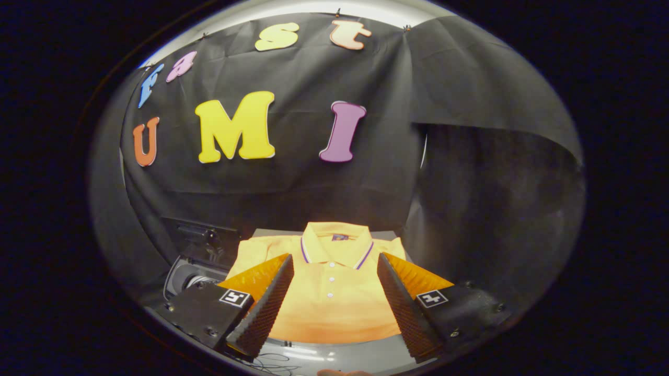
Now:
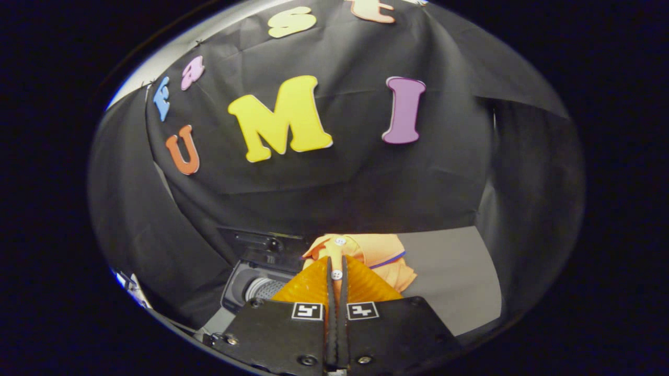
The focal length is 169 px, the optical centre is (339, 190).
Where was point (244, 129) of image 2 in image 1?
[203, 131]
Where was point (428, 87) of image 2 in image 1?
[369, 112]
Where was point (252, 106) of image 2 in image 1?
[215, 111]
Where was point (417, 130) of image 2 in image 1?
[351, 151]
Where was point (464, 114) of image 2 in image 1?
[399, 138]
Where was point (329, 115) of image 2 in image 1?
[277, 129]
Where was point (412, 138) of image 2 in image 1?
[346, 158]
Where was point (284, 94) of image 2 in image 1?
[244, 105]
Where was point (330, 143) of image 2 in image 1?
[272, 154]
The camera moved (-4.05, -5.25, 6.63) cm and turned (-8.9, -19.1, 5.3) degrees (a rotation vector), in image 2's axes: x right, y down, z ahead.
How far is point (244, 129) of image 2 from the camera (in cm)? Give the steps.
In image 1: (203, 131)
Lens distortion: too large to triangulate
Depth ≈ 53.7 cm
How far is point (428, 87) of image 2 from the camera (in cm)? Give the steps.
In image 1: (369, 112)
Lens distortion: too large to triangulate
Depth ≈ 41.4 cm
